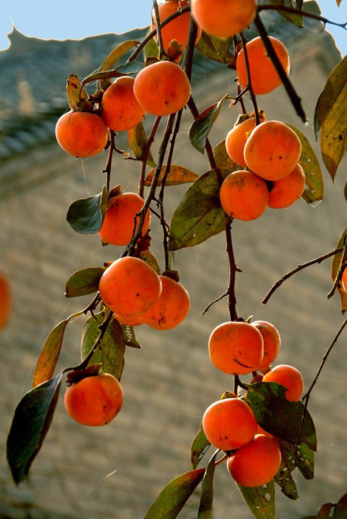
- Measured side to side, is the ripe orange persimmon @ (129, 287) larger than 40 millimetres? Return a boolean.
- true
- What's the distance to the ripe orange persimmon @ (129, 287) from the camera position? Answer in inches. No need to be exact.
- 33 inches
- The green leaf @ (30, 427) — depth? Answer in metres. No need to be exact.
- 0.82 metres
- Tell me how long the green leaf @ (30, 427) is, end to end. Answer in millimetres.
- 109 millimetres
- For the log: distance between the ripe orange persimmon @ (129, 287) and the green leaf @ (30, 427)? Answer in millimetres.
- 161 millimetres
